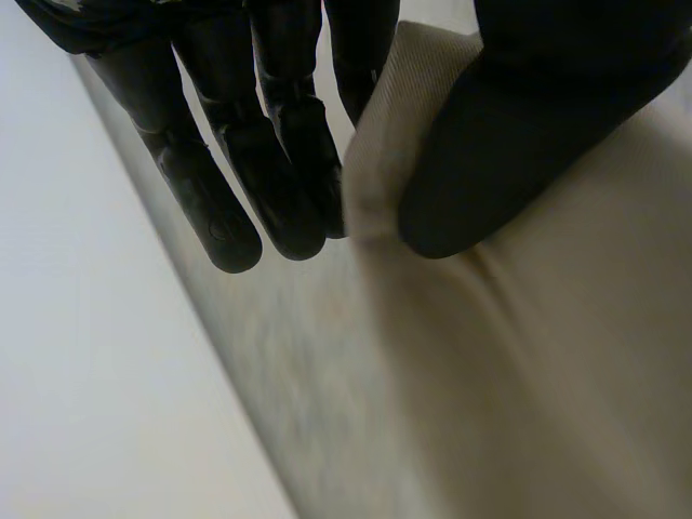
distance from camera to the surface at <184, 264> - 65 cm
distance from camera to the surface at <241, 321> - 61 cm
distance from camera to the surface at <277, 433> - 58 cm
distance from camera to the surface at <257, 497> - 57 cm
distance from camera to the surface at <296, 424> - 57 cm
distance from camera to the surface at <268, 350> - 60 cm
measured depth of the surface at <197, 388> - 62 cm
